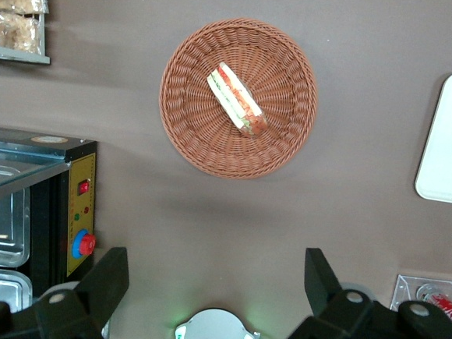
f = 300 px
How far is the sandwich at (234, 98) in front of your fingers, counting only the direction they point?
I'd say 377 mm.
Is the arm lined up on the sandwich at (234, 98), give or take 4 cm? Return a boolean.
false
